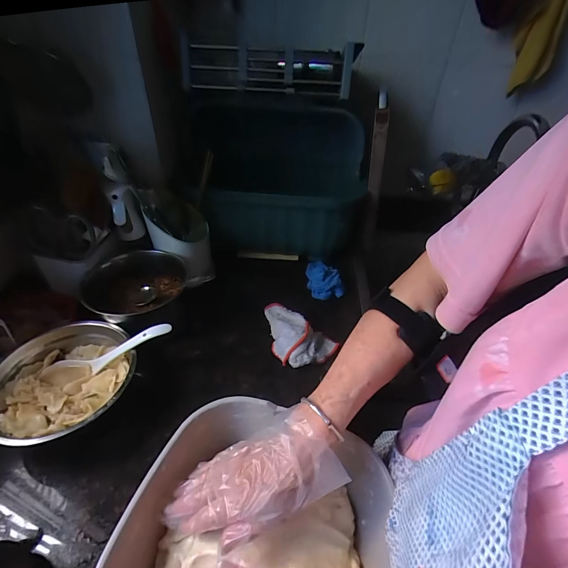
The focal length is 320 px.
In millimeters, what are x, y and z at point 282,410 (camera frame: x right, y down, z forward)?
(-2, 155, 397)

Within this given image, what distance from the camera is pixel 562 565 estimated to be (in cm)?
14.5

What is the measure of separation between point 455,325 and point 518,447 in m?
0.109

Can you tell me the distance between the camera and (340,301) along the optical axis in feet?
2.363

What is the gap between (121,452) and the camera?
0.426 metres

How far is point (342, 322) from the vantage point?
719 mm

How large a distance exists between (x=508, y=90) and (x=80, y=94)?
938mm

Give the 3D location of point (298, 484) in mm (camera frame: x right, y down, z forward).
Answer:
(13, 180, 290)

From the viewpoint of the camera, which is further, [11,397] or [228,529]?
[11,397]

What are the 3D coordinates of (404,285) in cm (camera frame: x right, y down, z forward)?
(12.2, 0.1, 32.9)

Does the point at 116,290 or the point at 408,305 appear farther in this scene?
the point at 116,290

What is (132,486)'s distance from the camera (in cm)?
40.4

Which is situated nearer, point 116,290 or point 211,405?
point 211,405

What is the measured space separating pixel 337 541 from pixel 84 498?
0.301 meters

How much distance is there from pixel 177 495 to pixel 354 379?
22.2cm

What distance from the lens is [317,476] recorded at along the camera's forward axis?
295 millimetres

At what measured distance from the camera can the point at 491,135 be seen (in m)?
0.965

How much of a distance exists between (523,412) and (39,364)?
596 mm

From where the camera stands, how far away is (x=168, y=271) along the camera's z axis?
2.065 ft

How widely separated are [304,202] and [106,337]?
442 mm

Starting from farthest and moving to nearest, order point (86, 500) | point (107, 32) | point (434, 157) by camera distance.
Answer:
point (434, 157), point (107, 32), point (86, 500)

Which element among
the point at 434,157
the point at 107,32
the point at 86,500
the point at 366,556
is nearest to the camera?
the point at 366,556

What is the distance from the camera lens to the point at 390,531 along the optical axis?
0.264 m
